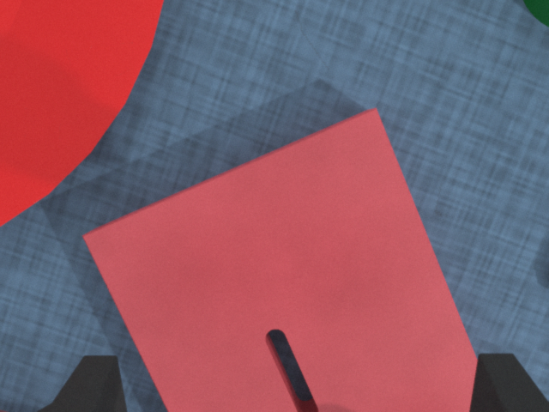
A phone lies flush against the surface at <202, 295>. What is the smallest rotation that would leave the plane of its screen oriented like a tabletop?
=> 0 degrees.
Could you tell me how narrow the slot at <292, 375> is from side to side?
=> 0.3 in.
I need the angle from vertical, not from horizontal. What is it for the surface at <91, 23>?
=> 76 degrees.
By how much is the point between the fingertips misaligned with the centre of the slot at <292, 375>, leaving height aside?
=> 1.2 in.
